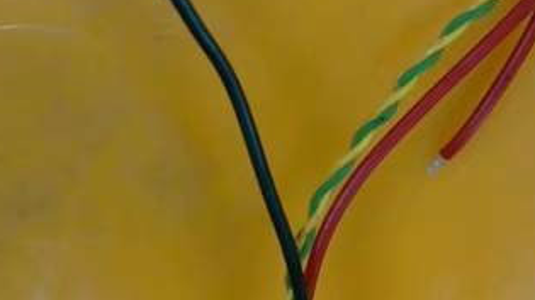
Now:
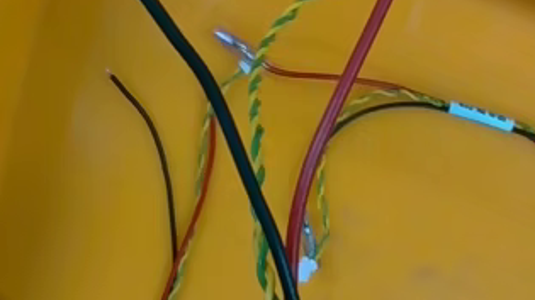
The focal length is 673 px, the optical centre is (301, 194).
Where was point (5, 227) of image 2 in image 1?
out of view
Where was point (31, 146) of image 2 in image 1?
out of view
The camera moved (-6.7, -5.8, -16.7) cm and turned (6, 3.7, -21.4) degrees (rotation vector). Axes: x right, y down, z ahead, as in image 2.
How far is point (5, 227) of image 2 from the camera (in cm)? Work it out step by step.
Same point in image 1: out of view, so can't triangulate
Estimated depth ≈ 25.7 cm
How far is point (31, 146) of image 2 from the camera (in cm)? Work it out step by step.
Same point in image 1: out of view, so can't triangulate
Estimated depth ≈ 24.8 cm
